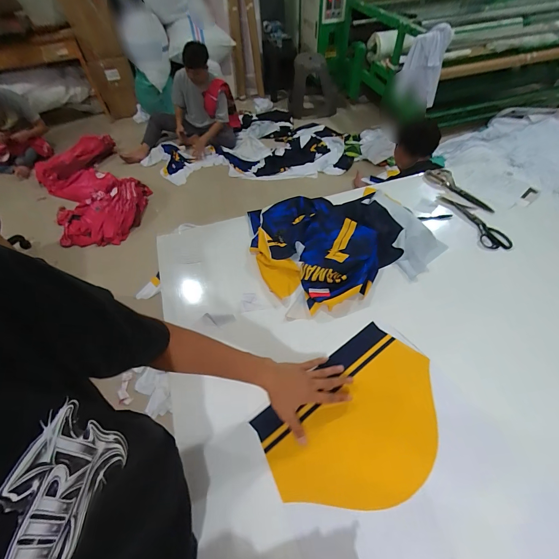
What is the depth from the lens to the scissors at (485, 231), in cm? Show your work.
Edges: (437, 197), (508, 250)
Real size across the line of sight ≈ 26.0 cm
Size in pixels = √((508 - 437)² + (250 - 197)²) = 89 px
Focal length ≈ 300 px
Distance = focal length × real size / size in pixels = 300 × 26.0 / 89 = 87.6 cm
